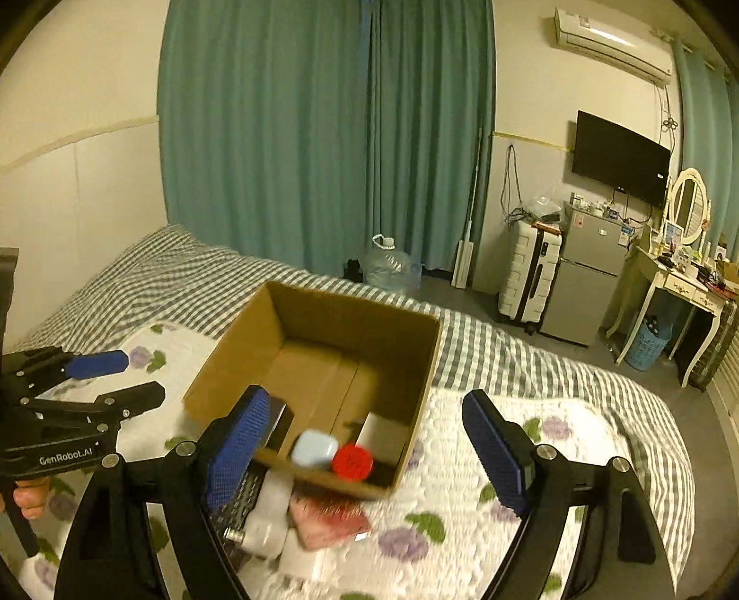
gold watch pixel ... No gold watch in view.
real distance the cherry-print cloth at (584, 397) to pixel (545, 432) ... No cherry-print cloth in view.
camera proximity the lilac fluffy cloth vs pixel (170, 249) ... Lilac fluffy cloth not found.
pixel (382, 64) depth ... 65.3 inches.
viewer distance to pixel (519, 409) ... 12.6 inches.
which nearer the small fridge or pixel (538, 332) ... The small fridge.
